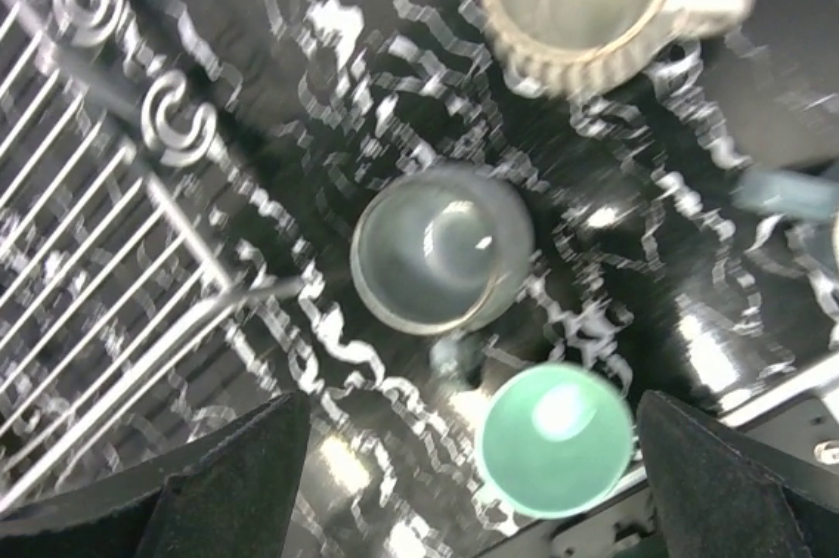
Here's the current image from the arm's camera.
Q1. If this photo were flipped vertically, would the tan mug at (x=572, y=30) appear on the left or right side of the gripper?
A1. Right

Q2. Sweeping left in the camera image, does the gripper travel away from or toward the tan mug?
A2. Away from

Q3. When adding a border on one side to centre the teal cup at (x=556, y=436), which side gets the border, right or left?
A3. Right

